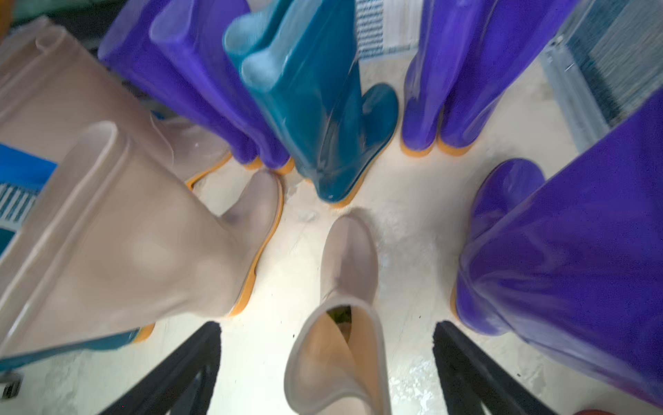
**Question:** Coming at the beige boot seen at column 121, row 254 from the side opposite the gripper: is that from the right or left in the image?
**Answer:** Left.

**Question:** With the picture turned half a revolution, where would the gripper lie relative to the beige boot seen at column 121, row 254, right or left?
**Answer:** Left.

